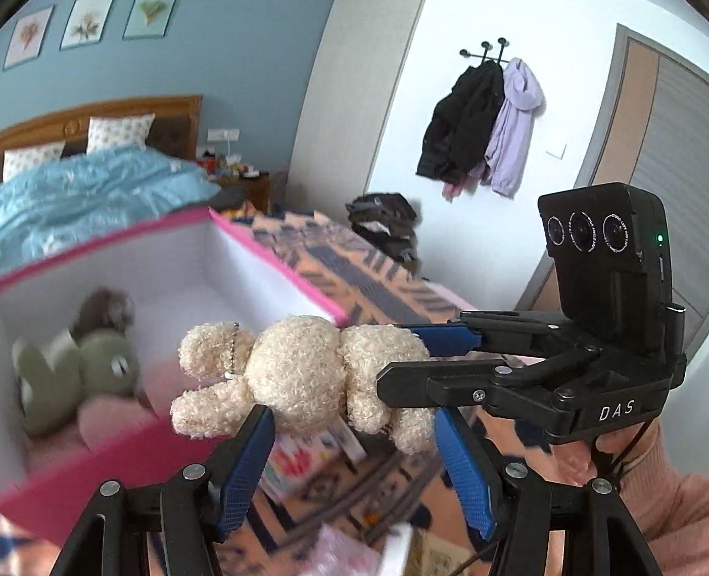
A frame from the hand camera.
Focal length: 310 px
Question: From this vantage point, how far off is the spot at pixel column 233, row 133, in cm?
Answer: ~188.9 centimeters

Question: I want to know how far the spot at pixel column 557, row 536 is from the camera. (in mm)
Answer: ~196 millimeters

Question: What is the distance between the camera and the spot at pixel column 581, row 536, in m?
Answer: ~0.041 meters

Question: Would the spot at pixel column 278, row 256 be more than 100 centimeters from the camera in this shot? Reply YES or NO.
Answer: NO

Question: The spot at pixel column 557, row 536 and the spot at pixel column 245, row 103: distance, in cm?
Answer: ~244.3 centimeters

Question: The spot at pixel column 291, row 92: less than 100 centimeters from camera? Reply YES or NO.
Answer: NO

